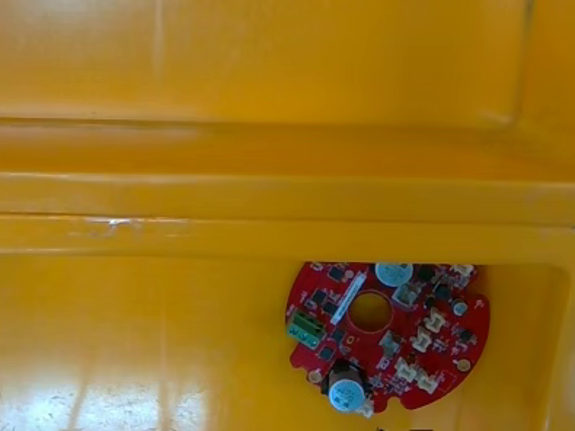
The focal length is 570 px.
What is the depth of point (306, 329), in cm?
25.5
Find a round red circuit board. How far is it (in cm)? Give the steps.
Location: (434, 329)
Endpoints: (291, 335), (484, 341)
Size in the image = √((484 - 291)² + (341 - 335)²) = 193 px
Actual size ≈ 8.9 cm
Depth = focal length · actual size / size in the image = 570 · 8.9 / 193 = 26.3 cm
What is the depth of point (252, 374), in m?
0.281
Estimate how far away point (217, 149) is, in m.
0.217
